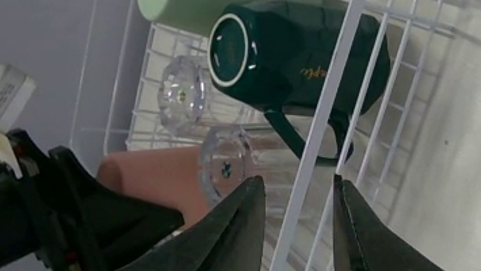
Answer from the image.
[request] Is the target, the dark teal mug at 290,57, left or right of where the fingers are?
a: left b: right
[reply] a
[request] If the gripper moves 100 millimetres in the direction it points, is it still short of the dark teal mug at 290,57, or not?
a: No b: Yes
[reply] b
